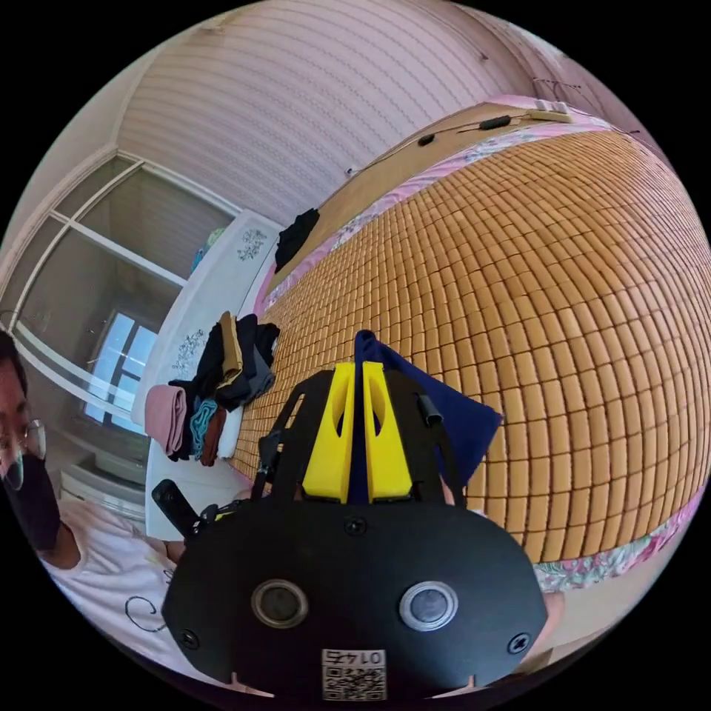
[request] Tell me how far it is between the point at [414, 344] and the point at [446, 512].
(a) 151 mm (b) 326 mm
[reply] (b) 326 mm
[request] Could you check if the point at [448, 281] is closer to the camera than 250 mm?
(a) No (b) Yes
[reply] (a) No
[request] So how far away from us is the point at [477, 341] in this picture?
(a) 500 mm (b) 146 mm (c) 79 mm (d) 270 mm
[reply] (d) 270 mm
[request] Give the 3D distance separating the point at [448, 281] and the point at [477, 341].
(a) 143 mm (b) 288 mm (c) 72 mm (d) 36 mm
[reply] (a) 143 mm
[request] Say the depth of the point at [527, 369].
(a) 871 mm (b) 424 mm (c) 207 mm
[reply] (c) 207 mm
[request] Would the point at [414, 344] be more than 500 mm from the camera in this shot?
(a) Yes (b) No
[reply] (b) No
[request] Range to the point at [417, 247]?
(a) 440 mm (b) 273 mm
[reply] (a) 440 mm
[request] The point at [446, 512] and the point at [238, 373]: which of them is farther from the lens?
(a) the point at [238, 373] (b) the point at [446, 512]
[reply] (a) the point at [238, 373]
